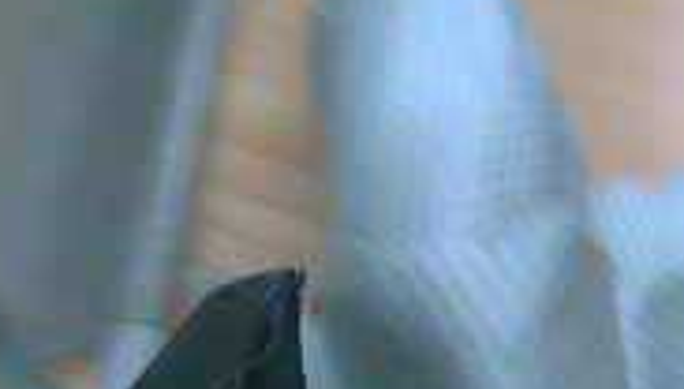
Compare the depth of the spot at pixel (214, 331) and the spot at pixel (282, 72); which is closer to the camera? The spot at pixel (214, 331)
Compare the depth of the spot at pixel (42, 129) and the spot at pixel (177, 308); which is closer to the camera? The spot at pixel (177, 308)
how far away is the spot at pixel (581, 91) from the camera in this shot 179 mm
Tell me the distance between the spot at pixel (57, 297) and the spot at pixel (581, 91). 115 mm
Is the spot at pixel (207, 267) nearer than 120 mm to the camera or not? True or false? False
